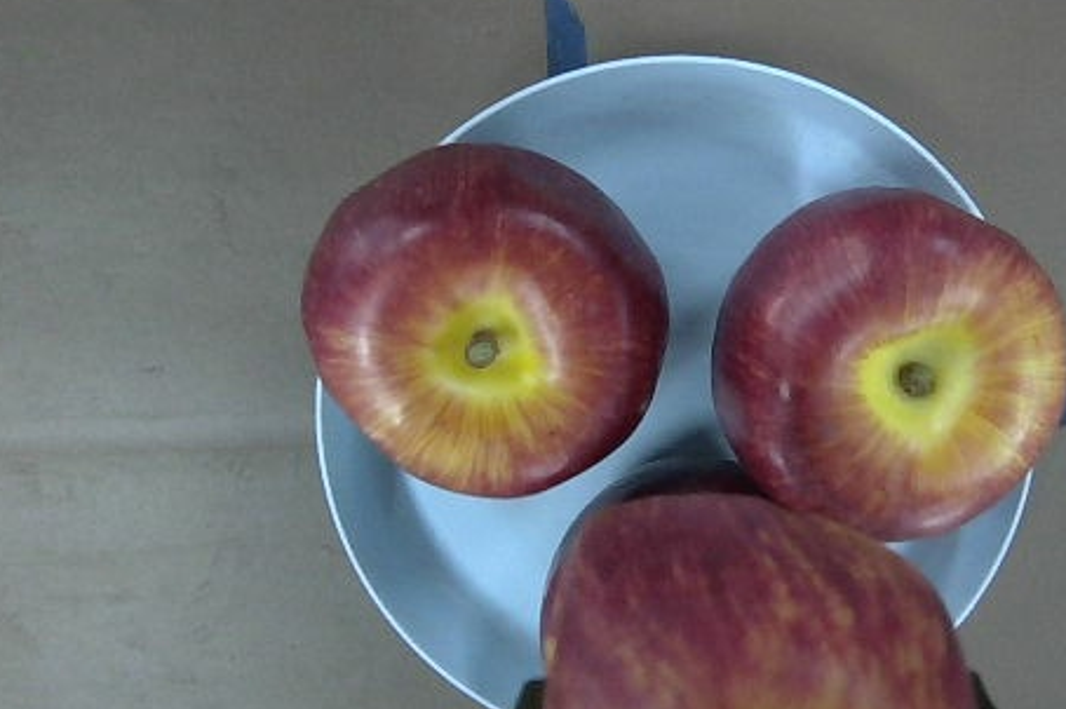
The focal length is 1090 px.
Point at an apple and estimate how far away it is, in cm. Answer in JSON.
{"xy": [484, 311], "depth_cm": 21.5}
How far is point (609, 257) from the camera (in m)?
0.219
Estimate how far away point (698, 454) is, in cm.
29.0
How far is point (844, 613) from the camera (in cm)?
11.7
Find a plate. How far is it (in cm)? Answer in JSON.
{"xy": [710, 146], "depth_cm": 27.2}
